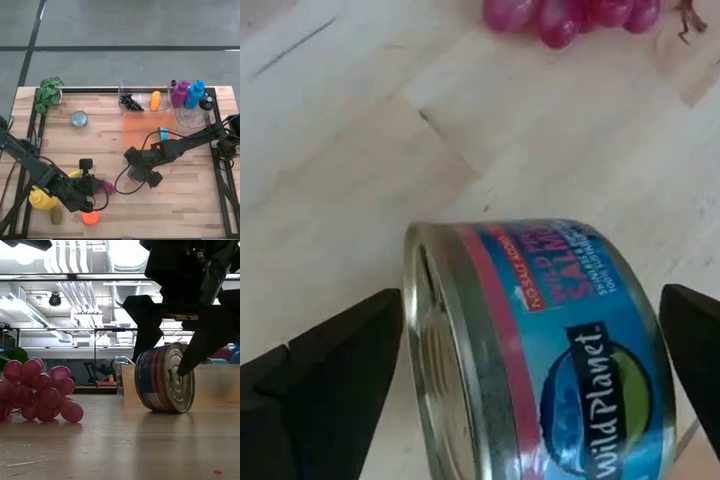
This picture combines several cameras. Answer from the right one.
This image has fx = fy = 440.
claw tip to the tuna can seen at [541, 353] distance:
3.0 cm
